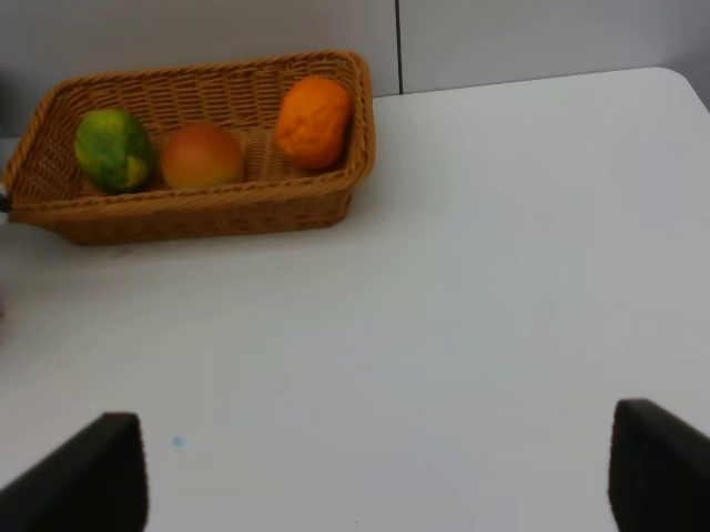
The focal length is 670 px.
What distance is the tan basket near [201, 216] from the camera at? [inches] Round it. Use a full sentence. From where the picture was taken, the tan basket near [201, 216] is about 20 inches away.
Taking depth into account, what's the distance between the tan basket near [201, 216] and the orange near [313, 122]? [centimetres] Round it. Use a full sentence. The orange near [313, 122] lies at a distance from the tan basket near [201, 216] of about 11 centimetres.
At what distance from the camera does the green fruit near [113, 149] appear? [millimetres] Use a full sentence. The estimated depth of the green fruit near [113, 149] from the camera is 534 millimetres.
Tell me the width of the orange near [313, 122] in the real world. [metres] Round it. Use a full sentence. The physical width of the orange near [313, 122] comes out to 0.06 metres.
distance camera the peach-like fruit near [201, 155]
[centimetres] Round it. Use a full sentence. Relative to the camera, the peach-like fruit near [201, 155] sits at a depth of 53 centimetres.
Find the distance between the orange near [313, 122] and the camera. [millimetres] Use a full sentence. The orange near [313, 122] is at a depth of 528 millimetres.
